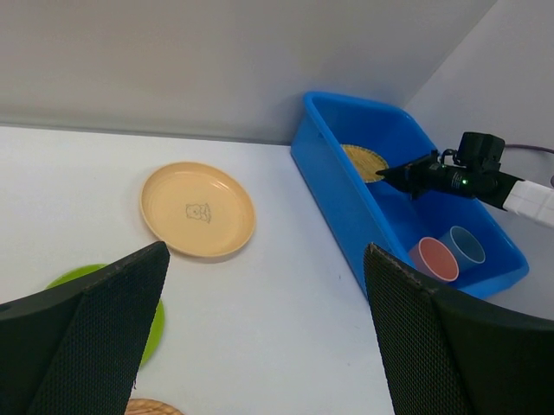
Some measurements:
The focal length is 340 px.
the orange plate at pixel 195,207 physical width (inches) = 8
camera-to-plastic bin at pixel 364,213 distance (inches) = 24
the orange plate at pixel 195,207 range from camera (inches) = 23
